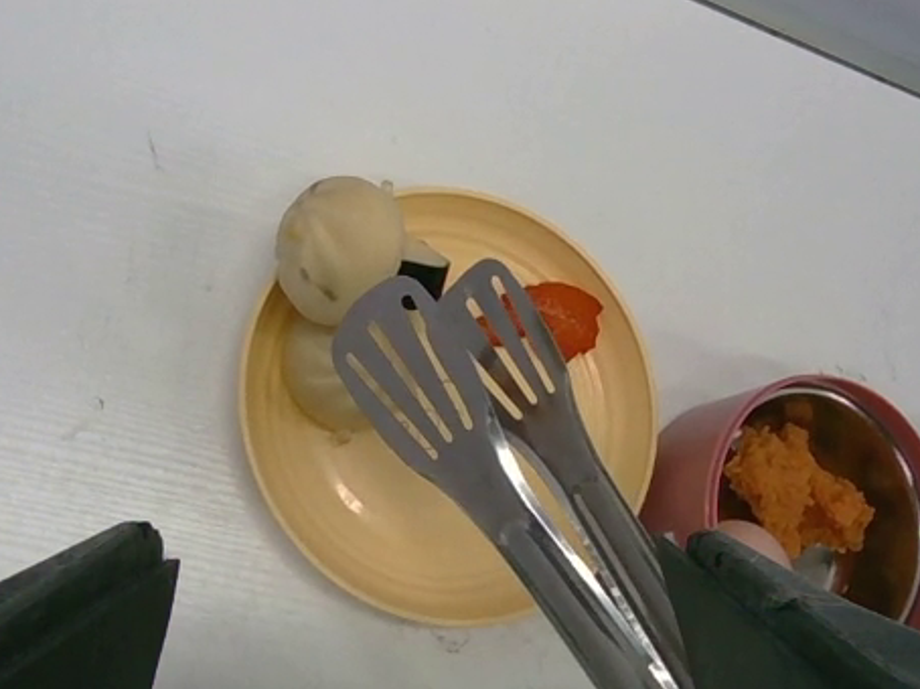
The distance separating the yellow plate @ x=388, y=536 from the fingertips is 248 mm.
